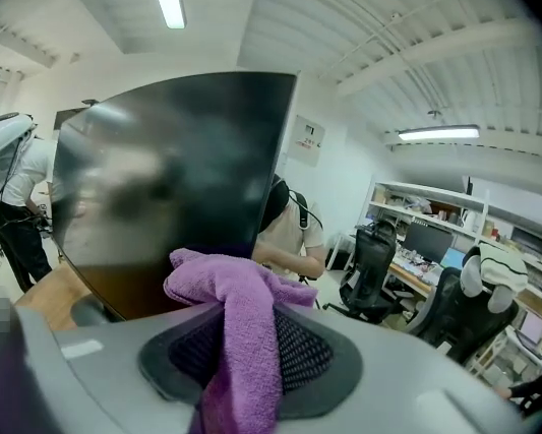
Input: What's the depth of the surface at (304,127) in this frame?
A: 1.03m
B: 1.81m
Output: B
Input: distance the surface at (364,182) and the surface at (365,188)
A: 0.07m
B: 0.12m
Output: B
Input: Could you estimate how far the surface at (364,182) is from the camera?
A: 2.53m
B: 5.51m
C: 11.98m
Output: A
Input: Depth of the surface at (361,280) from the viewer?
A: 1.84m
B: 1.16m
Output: B
